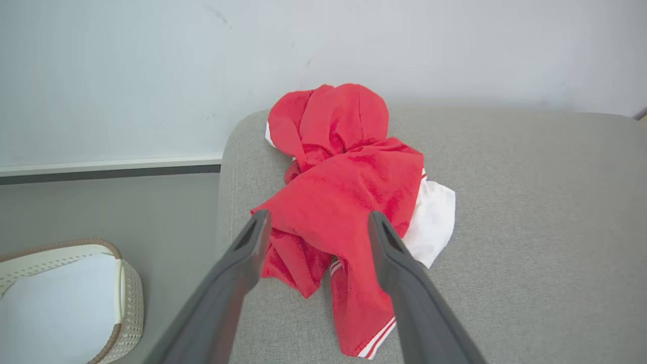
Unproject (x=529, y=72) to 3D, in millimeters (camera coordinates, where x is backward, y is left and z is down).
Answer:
(-494, -439, -275)

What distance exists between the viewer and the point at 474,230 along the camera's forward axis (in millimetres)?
336

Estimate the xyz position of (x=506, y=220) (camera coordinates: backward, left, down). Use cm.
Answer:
(-34.6, -26.6, 2.7)

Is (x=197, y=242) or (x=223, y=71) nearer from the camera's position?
(x=223, y=71)

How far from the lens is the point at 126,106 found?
52.0cm

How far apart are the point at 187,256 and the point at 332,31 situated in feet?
2.09

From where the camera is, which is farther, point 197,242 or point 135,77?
point 197,242

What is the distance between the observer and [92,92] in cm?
48.8

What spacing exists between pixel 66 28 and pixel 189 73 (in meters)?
0.21

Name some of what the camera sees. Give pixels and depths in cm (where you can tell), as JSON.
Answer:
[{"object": "clothing", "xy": [343, 176]}, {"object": "seat", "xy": [530, 201], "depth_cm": 35.7}]

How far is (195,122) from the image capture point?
56.4cm

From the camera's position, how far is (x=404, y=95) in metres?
0.54

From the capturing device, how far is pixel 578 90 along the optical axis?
1.718ft

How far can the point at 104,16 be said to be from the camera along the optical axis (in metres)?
0.39

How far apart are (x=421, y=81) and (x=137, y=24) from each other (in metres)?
0.54

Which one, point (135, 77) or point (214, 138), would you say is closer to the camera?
point (135, 77)

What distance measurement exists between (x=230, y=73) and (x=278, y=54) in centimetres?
10.4

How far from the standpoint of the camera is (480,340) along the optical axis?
271 mm
